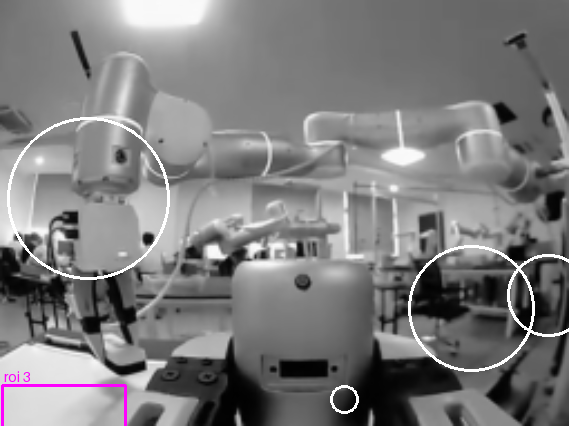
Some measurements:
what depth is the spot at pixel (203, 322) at Its depth is about 2.98m.
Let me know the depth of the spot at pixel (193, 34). About 1.67m.
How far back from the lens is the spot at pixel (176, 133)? The spot at pixel (176, 133) sits about 0.33m away.
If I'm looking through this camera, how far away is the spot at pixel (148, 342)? Roughly 0.46m from the viewpoint.
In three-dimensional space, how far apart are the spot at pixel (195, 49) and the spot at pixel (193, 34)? Just about 0.18m.
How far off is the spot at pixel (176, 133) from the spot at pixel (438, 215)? roughly 5.51m
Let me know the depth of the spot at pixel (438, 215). The depth is 4.71m.
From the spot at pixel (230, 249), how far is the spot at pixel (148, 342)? About 1.07m apart.
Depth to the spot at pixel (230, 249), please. 1.53m.
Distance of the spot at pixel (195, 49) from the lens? 1.85m from the camera.
